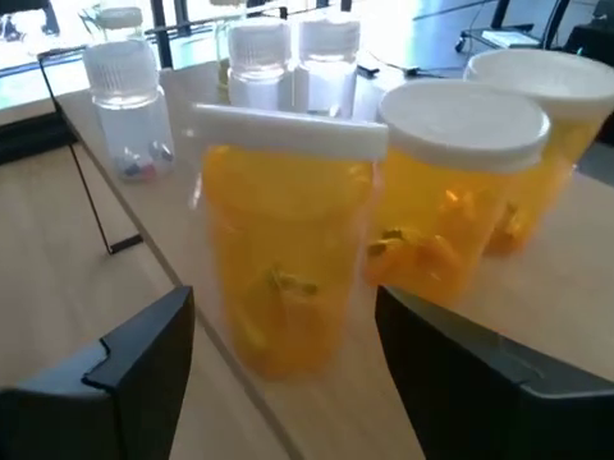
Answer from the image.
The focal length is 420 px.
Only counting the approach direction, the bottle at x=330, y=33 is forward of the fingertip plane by 13.5 centimetres.
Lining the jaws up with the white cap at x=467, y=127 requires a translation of 4.7 centimetres right and 4.3 centimetres up.
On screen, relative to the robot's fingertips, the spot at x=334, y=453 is lower.
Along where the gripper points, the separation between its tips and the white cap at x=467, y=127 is 1.7 centimetres.
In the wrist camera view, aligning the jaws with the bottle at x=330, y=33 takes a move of 2.9 centimetres right and 7.5 centimetres up.
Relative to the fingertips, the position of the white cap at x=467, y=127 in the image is higher.
